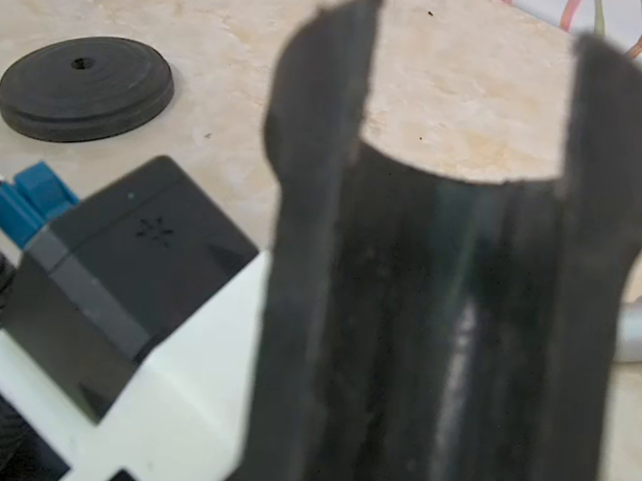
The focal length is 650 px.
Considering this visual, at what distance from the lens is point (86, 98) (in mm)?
442

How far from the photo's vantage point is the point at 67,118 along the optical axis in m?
0.43

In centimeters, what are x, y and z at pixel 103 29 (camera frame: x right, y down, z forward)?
(-17.6, -16.5, 54.8)

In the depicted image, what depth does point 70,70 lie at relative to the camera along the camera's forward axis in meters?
0.46

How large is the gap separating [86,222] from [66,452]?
4.0cm

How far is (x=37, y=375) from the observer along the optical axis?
0.395ft

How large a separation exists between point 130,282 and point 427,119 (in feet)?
1.24

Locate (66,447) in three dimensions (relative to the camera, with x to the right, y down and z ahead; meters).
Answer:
(-0.043, 0.033, 0.120)

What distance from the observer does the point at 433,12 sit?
1.903ft

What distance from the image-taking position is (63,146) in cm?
43.3

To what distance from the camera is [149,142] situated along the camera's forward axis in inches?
17.18

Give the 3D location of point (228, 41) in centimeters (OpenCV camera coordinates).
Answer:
(-7.4, -15.5, 53.7)

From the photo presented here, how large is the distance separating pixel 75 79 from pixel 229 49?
126 mm

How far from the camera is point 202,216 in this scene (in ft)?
0.38

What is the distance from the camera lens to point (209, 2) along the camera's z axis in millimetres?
588
